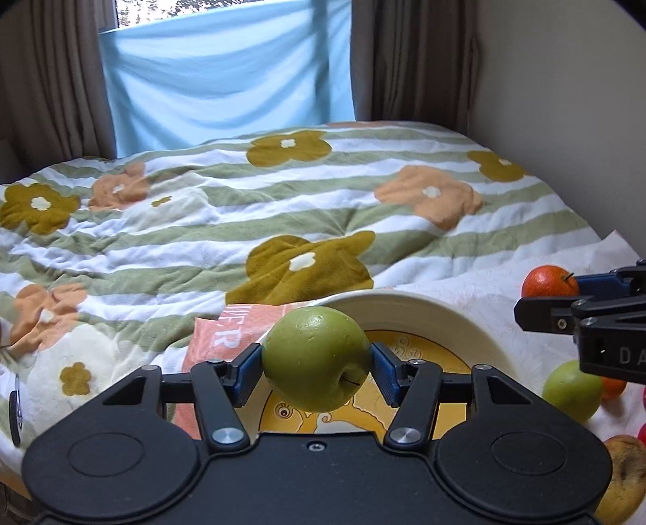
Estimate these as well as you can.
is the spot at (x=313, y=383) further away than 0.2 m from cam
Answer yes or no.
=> no
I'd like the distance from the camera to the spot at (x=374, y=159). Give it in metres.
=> 0.83 m
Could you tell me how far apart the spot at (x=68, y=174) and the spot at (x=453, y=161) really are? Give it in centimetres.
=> 143 cm
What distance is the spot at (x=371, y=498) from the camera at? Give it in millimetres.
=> 44 mm
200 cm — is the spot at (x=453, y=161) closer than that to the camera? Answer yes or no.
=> yes
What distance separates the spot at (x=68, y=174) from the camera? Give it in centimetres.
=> 82 cm
